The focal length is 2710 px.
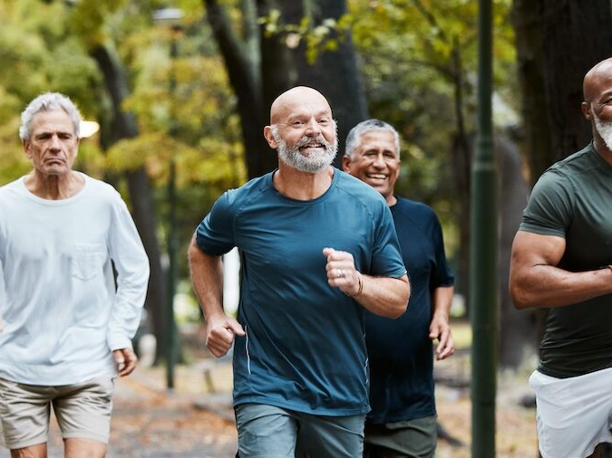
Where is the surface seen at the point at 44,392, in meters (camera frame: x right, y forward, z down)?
(-1.03, 10.68, 0.65)

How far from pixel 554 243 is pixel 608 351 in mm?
478

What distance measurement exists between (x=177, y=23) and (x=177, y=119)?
6.77ft

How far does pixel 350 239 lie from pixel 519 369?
31609 mm

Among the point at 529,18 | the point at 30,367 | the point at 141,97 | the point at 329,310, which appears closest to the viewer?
the point at 329,310

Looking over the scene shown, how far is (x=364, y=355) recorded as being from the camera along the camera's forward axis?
9.21 metres

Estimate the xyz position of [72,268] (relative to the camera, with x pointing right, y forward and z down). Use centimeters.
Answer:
(-92, 1067, 16)

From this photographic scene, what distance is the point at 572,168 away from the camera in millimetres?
9542

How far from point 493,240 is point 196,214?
55343 mm

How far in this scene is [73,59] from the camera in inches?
2065

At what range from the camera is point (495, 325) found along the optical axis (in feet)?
58.4

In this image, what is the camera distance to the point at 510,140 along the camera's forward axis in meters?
41.1

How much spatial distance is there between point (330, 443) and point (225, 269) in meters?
56.5

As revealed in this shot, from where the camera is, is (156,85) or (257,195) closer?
(257,195)

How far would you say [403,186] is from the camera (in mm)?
50013

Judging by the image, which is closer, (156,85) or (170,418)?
(170,418)

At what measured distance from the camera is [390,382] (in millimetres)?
11054

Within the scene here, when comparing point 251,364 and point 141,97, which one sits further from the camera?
point 141,97

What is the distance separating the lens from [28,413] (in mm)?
10637

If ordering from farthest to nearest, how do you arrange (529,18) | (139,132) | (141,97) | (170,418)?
(139,132) → (141,97) → (170,418) → (529,18)

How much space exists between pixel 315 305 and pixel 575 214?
1.04m

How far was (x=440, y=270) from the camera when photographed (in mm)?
11279

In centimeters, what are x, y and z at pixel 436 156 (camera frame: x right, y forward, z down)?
(273, 5676, -153)
